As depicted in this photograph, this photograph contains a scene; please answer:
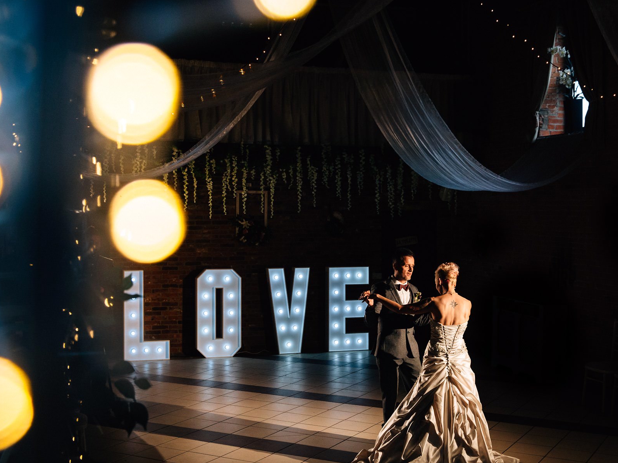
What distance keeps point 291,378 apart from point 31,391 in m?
7.00

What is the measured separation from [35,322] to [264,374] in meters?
7.24

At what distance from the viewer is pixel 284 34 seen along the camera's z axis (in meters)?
5.31

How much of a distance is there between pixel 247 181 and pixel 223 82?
5009 millimetres

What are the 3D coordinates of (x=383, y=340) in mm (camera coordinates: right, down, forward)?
(589, 857, 5706)

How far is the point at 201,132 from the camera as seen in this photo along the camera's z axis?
918cm

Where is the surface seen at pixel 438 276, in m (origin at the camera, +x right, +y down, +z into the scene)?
(0.98, 0.34, 5.49)

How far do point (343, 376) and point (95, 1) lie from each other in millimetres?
7271

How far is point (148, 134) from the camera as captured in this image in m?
8.72

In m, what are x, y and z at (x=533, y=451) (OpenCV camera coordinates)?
(1.80, 1.77, 5.85)

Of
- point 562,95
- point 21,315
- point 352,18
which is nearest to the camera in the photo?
point 21,315

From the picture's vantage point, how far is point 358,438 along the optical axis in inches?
244

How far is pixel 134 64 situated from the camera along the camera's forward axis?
5951 mm

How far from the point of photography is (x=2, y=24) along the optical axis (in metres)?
1.72

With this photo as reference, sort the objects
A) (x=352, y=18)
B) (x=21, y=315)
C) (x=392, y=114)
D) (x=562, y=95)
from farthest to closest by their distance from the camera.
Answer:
1. (x=562, y=95)
2. (x=392, y=114)
3. (x=352, y=18)
4. (x=21, y=315)

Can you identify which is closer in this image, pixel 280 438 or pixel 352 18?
pixel 352 18

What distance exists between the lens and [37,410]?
5.83ft

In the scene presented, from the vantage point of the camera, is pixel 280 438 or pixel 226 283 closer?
pixel 280 438

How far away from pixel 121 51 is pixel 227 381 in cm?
636

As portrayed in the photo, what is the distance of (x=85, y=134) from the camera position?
1835 mm

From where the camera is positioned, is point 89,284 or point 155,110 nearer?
point 89,284

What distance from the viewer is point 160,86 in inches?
193

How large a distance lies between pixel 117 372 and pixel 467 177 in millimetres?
4657
